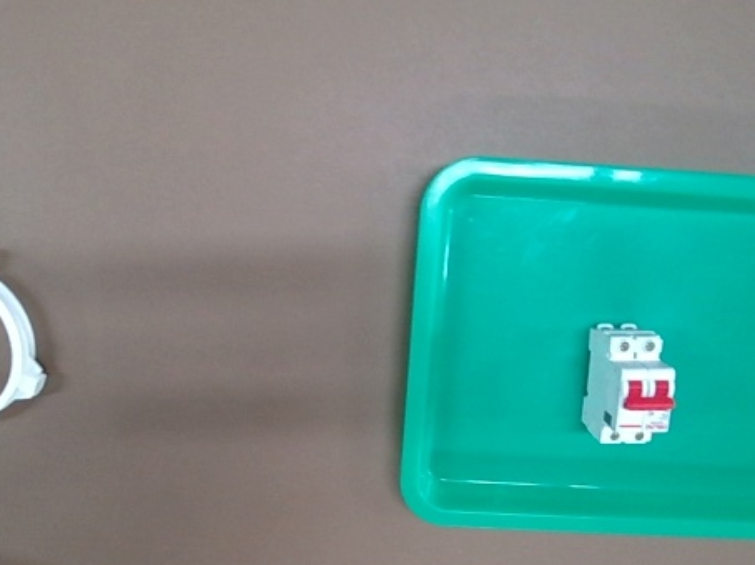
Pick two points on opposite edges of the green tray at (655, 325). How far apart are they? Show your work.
Real span ~ 26.0 cm
Edges: (641, 532), (666, 171)
Span in the image = sqrt((666 - 641)**2 + (532 - 171)**2) = 362 px
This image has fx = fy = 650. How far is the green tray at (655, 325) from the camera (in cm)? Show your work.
Distance = focal length * real span / span in the image = 650 * 26.0 / 362 = 46.7 cm
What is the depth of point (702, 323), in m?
0.47
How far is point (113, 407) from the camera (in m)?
0.48
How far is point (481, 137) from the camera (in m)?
0.43
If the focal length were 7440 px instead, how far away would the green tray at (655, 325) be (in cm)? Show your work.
Distance = focal length * real span / span in the image = 7440 * 26.0 / 362 = 534.4 cm
